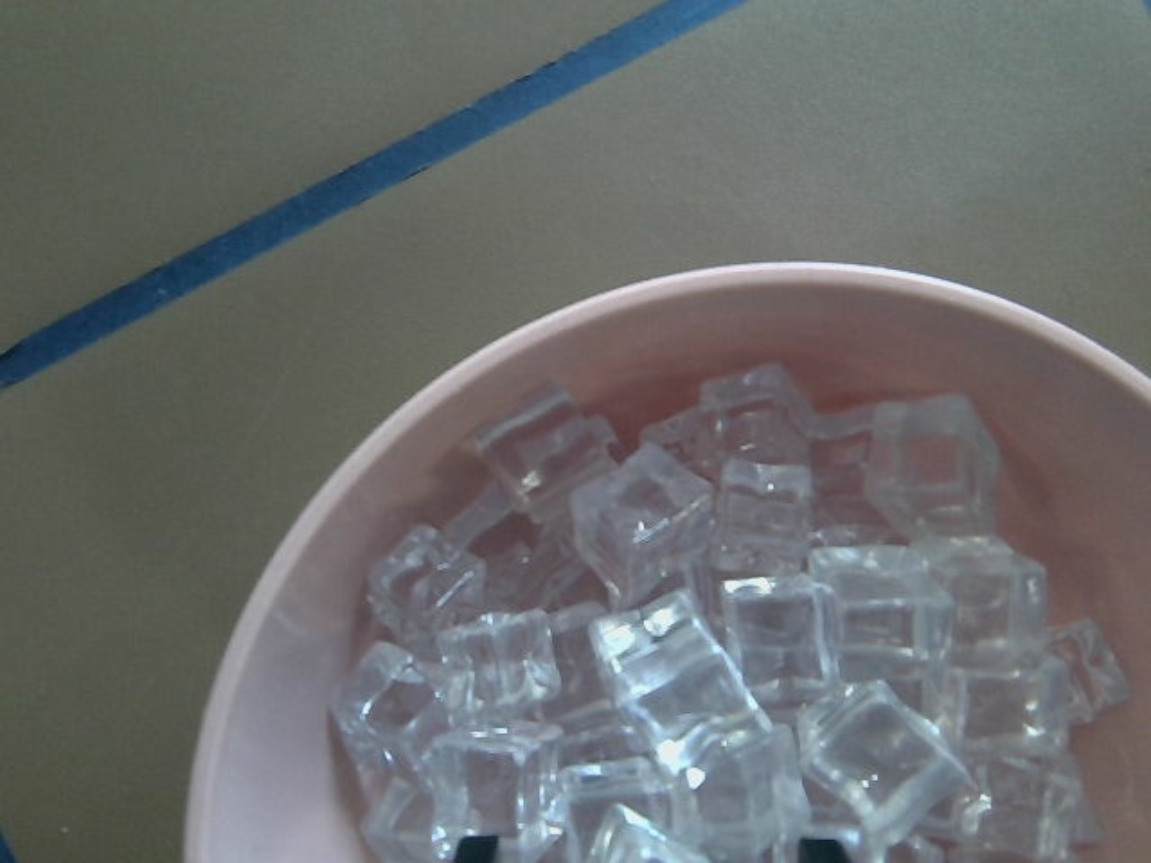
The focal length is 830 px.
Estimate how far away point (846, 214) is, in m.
0.236
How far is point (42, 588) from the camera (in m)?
0.232
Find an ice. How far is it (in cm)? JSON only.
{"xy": [641, 516], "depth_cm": 17.9}
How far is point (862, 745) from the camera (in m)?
0.174
